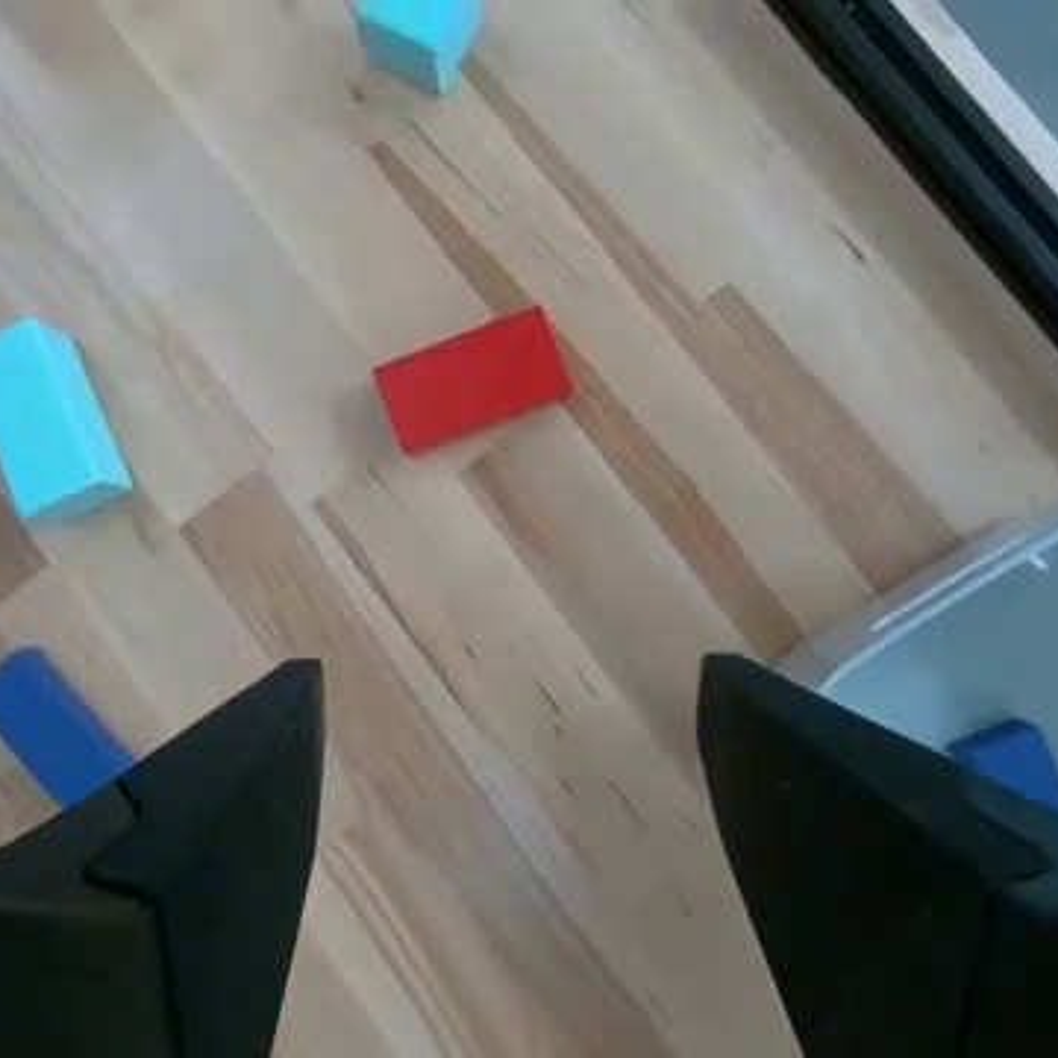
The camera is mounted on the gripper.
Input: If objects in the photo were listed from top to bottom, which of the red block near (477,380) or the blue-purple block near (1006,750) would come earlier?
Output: The red block.
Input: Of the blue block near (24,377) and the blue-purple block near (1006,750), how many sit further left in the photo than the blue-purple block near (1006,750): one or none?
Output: One.
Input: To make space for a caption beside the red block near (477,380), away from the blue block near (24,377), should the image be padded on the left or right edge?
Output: Right.
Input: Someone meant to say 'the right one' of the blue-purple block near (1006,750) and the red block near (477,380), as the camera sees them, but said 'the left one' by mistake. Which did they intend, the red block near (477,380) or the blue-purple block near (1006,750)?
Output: The blue-purple block.
